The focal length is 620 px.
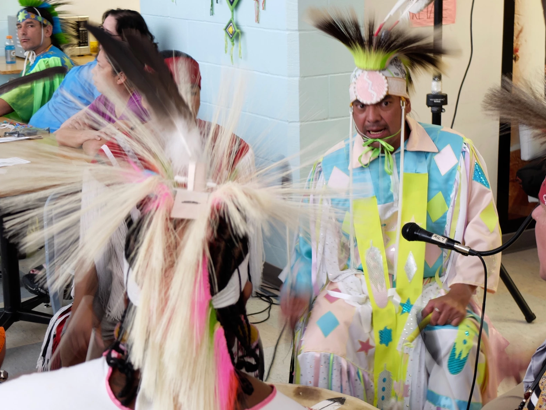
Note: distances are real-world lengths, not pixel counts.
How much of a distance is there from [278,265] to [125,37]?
2600 mm

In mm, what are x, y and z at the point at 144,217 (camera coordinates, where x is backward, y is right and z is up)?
(-934, -192, -18)

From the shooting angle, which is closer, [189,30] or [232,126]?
[232,126]

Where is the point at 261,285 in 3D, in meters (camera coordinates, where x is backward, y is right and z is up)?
(-3.52, -0.06, -0.45)

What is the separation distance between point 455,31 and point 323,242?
6.74ft

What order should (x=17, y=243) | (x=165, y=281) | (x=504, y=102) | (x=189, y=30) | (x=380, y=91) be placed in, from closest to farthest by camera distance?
(x=165, y=281)
(x=504, y=102)
(x=380, y=91)
(x=17, y=243)
(x=189, y=30)

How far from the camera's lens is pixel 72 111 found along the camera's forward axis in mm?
3391

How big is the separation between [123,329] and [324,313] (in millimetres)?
1107

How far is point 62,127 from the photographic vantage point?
2621 millimetres

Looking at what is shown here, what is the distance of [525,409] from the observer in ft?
4.26

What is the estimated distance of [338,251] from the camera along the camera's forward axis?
216 centimetres

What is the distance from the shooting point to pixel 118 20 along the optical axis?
333cm

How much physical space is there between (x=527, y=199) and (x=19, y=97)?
10.8 feet

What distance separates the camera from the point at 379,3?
11.2 feet

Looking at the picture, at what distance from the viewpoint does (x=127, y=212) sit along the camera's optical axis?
2.97 ft

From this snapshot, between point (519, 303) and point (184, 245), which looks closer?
point (184, 245)

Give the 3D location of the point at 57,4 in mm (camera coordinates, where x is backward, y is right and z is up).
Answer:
(-4555, -1568, 1455)

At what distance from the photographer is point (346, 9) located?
9.46 feet

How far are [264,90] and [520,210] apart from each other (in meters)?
1.97

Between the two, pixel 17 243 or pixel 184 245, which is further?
pixel 17 243

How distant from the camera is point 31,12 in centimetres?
442

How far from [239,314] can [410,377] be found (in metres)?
1.09

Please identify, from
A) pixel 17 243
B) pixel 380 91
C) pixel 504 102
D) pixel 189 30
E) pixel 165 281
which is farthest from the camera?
pixel 189 30
